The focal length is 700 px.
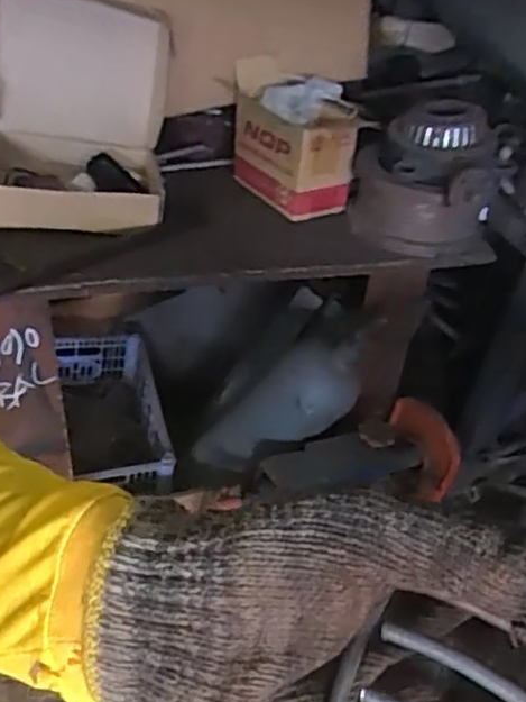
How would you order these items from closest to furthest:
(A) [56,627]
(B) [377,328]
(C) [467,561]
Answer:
(C) [467,561]
(A) [56,627]
(B) [377,328]

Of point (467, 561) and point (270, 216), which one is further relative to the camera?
point (270, 216)

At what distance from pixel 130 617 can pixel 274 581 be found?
0.050 metres

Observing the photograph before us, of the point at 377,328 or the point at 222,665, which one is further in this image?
the point at 377,328

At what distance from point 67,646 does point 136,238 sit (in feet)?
3.074

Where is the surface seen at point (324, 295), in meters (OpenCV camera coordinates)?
(0.118, -0.104, 1.415)

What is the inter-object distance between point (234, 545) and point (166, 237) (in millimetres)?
952

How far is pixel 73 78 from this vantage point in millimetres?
1150

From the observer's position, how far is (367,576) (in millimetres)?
196

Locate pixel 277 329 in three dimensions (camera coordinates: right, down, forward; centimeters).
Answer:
(3.4, -4.9, 176.4)

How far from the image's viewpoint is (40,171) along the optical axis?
3.930 ft

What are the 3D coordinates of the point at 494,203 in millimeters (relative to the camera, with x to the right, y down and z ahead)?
(382, -239, 1249)

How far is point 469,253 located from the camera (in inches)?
45.27

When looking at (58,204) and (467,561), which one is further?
(58,204)

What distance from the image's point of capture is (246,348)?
1.809 metres

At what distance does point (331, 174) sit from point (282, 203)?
9.4cm

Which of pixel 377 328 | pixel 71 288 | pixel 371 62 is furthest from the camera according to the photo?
pixel 371 62

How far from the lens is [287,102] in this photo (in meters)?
1.241

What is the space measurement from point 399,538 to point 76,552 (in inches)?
4.27

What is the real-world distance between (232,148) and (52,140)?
319 millimetres

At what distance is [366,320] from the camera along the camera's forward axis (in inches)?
46.50

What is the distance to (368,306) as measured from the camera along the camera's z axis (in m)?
1.173

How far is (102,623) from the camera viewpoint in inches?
8.25
